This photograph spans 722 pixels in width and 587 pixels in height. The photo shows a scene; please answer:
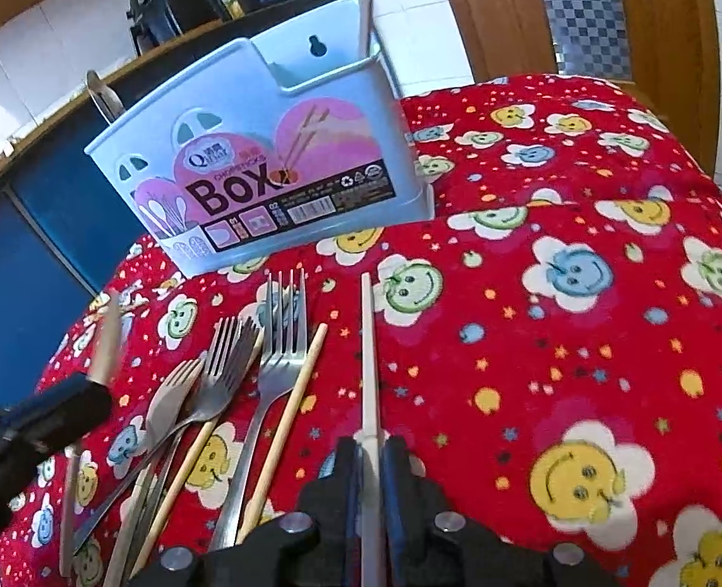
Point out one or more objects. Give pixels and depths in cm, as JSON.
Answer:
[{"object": "slippery white chopstick", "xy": [371, 379], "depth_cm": 14.5}]

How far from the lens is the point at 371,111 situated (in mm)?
179

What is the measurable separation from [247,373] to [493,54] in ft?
4.303

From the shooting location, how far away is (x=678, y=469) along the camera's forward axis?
0.076m

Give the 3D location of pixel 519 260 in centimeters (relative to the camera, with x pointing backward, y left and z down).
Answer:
(-15.8, -6.8, -1.6)

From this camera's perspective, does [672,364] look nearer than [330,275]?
Yes

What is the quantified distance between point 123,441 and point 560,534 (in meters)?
0.220

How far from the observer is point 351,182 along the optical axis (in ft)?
0.674

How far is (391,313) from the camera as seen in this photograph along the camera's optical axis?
0.170m

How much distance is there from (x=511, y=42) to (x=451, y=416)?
4.310 ft

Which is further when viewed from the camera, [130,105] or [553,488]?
[130,105]

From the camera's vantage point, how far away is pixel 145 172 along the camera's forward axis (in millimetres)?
207

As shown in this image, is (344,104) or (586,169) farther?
(586,169)

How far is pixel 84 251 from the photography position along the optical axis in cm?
56.2

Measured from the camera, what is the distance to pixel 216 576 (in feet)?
0.186

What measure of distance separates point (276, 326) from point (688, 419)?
18.4cm

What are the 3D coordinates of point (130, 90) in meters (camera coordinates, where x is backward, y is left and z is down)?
(-0.573, 0.433, -0.407)

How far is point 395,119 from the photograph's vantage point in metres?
0.190
